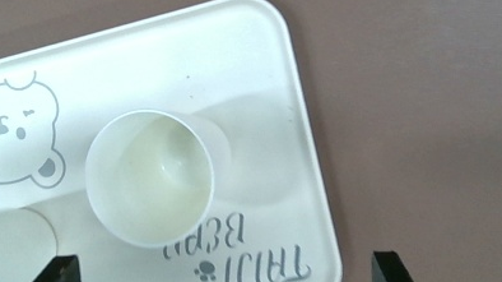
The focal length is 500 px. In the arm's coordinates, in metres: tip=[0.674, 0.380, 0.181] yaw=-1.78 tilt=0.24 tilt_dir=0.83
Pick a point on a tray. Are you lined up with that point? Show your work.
Tray: at (5, 128)
Where the gripper would land: (296, 170)
Offset right in the picture ≈ -0.228 m
Offset up in the picture ≈ 0.027 m
Picture right, in the arm's axes = (cos(yaw), sin(yaw)) = (cos(-1.78), sin(-1.78)) = (-0.208, -0.978)
Picture up, in the arm's axes = (-sin(yaw), cos(yaw)) = (0.978, -0.208)
Move = offset right * picture right + offset up * picture up = -0.228 * (-0.208, -0.978) + 0.027 * (0.978, -0.208) = (0.074, 0.217) m
Goal = tip + move = (0.674, 0.380) + (0.074, 0.217) = (0.748, 0.597) m
Distance to move = sqrt(0.074^2 + 0.217^2) = 0.229 m
Lined up (within 0.02 m)? 0.229 >= 0.02, so no
